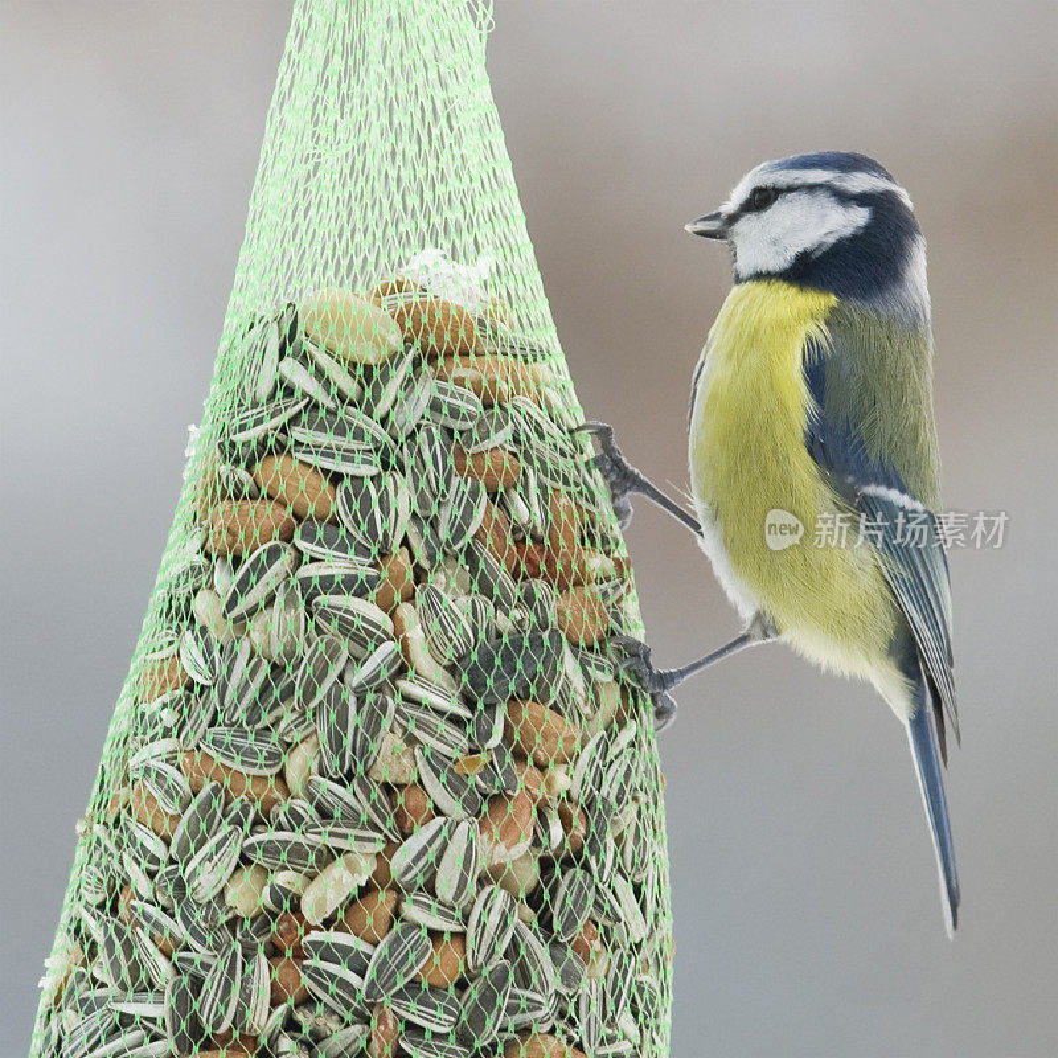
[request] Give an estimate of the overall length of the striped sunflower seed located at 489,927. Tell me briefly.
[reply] My estimate is 1.0 cm.
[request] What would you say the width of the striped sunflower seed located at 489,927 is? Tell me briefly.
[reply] I'd say 0.6 cm.
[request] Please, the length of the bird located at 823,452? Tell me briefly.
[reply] 12.1 cm, roughly.
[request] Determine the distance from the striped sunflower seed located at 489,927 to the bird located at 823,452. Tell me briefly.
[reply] I get 10.1 cm.
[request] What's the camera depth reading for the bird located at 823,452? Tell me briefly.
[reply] I'd estimate 30.6 cm.
